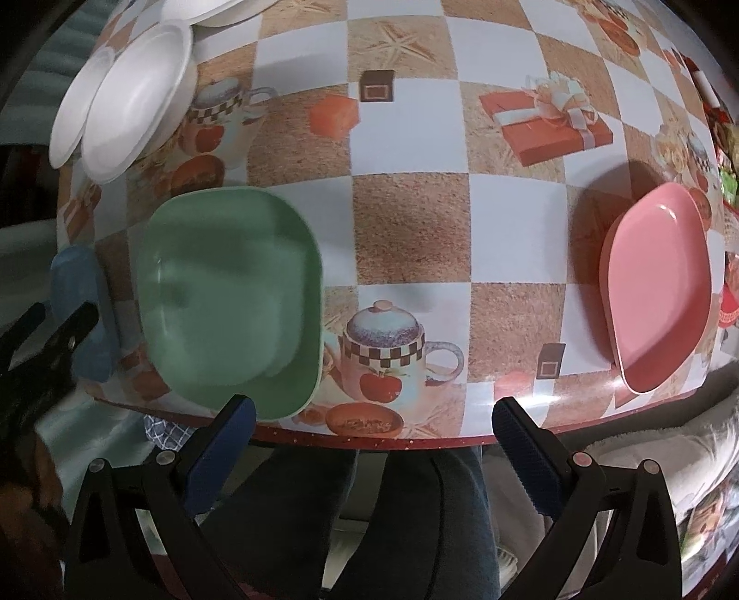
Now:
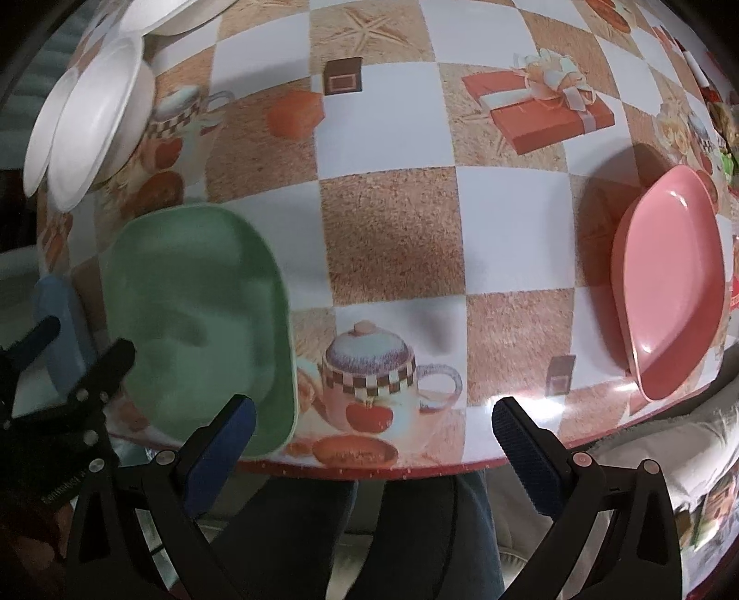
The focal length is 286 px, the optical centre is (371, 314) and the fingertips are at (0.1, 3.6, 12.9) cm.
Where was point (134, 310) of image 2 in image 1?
[164, 282]
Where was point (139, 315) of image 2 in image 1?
[169, 287]
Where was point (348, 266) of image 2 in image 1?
[373, 251]
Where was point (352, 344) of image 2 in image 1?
[371, 319]
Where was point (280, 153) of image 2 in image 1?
[318, 149]
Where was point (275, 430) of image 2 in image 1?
[295, 395]
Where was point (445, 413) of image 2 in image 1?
[448, 386]
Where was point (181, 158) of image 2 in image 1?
[222, 144]
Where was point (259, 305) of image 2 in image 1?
[291, 281]
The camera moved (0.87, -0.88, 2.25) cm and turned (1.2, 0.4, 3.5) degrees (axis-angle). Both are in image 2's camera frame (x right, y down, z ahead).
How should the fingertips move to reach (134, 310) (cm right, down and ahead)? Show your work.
Same point in image 1: (164, 282)
Lens distortion: too large to triangulate
Estimated depth ≈ 14.5 cm
Right of the camera ≈ -16.2 cm
Down from the camera ≈ -0.3 cm
Offset = (right, down, depth) - fingertips = (-16.2, -0.3, 14.5) - (0.1, 3.6, 12.9) = (-16.3, -3.9, 1.6) cm
If I closed now, would that point be between the fingertips? no
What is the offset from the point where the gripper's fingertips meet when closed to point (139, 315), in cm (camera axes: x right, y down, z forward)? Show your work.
Same point in image 1: (169, 287)
Lens distortion: too large to triangulate
Estimated depth ≈ 14.8 cm
Right of the camera ≈ -15.9 cm
Down from the camera ≈ 0.1 cm
Offset = (right, down, depth) - fingertips = (-15.9, 0.1, 14.8) - (0.1, 3.6, 12.9) = (-16.0, -3.5, 1.9) cm
If I closed now, would that point be between the fingertips? no
